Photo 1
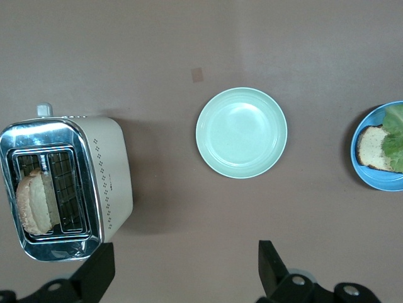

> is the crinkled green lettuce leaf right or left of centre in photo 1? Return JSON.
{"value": "right"}
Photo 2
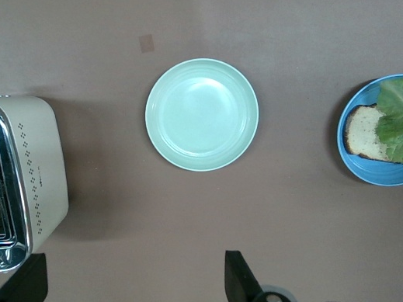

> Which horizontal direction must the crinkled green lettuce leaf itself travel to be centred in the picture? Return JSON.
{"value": "left"}
